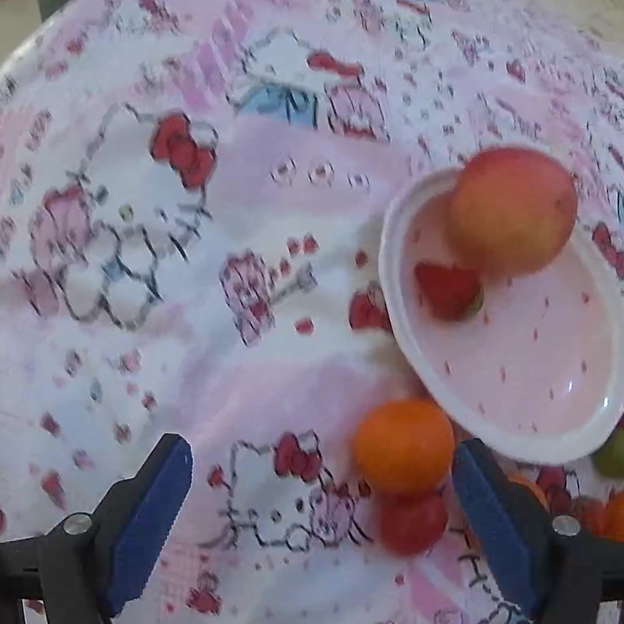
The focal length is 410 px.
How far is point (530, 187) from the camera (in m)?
0.181
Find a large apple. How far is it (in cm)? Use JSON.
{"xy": [513, 211], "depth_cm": 18.6}
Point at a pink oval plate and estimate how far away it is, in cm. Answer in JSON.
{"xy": [536, 374], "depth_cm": 23.0}
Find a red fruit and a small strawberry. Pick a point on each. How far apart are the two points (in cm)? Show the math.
Red fruit: at (412, 522), depth ≈ 15.9 cm
Small strawberry: at (450, 290), depth ≈ 20.7 cm
Difference in the image plane ≈ 10.9 cm
Depth difference = 20.7 - 15.9 = 4.8 cm
Straight-line distance = sqrt(difference in the image plane^2 + depth difference^2) = sqrt(10.9^2 + 4.8^2) = 11.9 cm
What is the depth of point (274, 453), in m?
0.167
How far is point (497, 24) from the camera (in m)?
0.374
